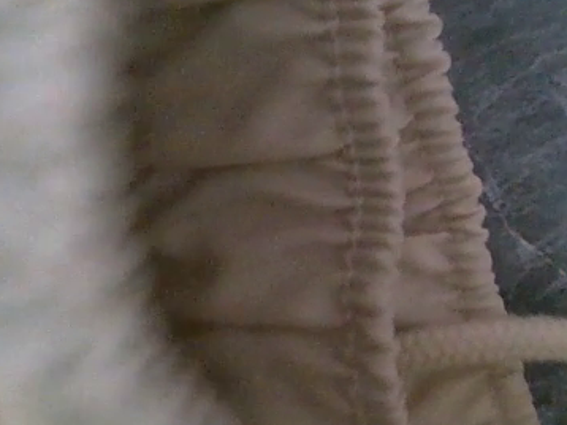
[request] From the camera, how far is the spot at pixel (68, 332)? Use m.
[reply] 0.070 m.
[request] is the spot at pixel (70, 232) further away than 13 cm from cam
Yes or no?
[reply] No.
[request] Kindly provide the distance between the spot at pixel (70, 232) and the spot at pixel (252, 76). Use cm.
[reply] 2.7 cm.
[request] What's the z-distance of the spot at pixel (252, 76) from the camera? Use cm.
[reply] 7.2 cm.
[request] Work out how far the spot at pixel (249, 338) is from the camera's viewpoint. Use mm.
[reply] 73 mm.
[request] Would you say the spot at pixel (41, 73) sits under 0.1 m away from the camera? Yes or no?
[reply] Yes.
